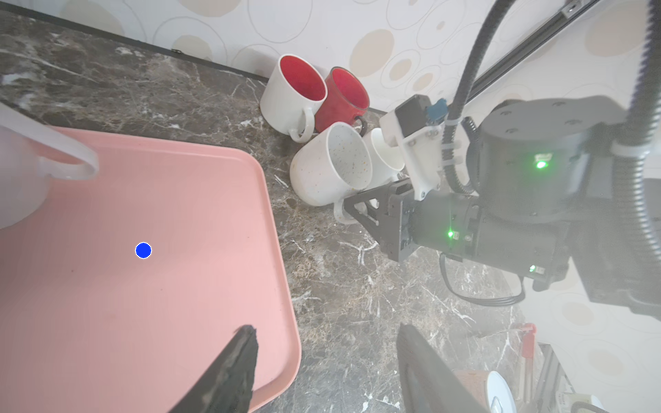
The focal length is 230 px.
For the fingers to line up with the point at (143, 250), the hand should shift 17.2 cm to the left.
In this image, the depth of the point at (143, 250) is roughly 21.8 cm.
